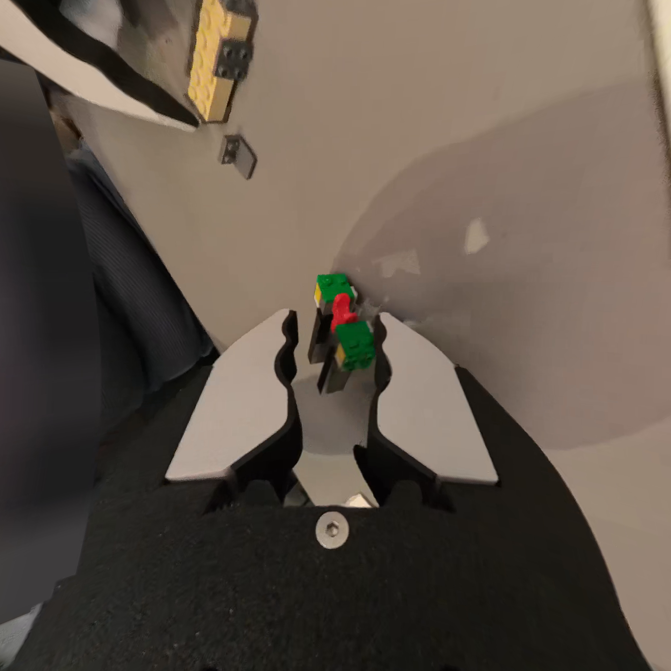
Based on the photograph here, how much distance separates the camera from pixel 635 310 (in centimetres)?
8.9

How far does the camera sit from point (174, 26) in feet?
0.481

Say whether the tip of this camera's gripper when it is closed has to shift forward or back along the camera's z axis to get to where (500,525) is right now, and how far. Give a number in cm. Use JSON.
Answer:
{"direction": "back", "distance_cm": 9.0}

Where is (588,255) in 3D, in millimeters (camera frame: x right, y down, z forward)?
(81, -26, 90)

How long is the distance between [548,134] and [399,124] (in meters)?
0.049

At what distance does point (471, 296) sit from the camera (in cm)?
12.0

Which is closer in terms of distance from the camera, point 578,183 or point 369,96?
point 578,183

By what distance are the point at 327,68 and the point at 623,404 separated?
171mm

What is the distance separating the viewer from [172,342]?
1.239 feet

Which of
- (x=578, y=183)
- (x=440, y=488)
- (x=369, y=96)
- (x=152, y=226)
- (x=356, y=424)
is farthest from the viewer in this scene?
(x=152, y=226)

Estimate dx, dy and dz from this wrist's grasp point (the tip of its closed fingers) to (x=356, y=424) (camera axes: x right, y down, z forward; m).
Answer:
(0.017, 0.083, 0.088)

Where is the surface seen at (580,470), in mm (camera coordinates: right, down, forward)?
(112, 62, 128)

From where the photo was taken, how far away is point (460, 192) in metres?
0.104

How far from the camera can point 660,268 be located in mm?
82

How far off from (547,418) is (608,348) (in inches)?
1.66

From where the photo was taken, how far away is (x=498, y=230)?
0.335 ft

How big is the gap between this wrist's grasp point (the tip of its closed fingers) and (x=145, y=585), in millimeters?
115

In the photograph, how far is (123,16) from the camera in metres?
0.165

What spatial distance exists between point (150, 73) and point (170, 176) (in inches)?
2.41

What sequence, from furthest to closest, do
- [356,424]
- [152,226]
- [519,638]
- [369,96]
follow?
[152,226] > [356,424] > [369,96] > [519,638]

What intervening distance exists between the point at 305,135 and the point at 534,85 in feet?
0.294

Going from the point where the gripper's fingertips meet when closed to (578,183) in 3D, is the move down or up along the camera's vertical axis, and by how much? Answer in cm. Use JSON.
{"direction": "up", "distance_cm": 3.5}

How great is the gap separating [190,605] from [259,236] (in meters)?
0.185

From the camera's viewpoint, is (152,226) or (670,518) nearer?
(670,518)

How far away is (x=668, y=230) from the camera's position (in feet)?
0.253

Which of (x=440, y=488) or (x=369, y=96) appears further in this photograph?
(x=369, y=96)

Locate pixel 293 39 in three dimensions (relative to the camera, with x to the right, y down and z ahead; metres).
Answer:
(-0.017, -0.119, 0.113)
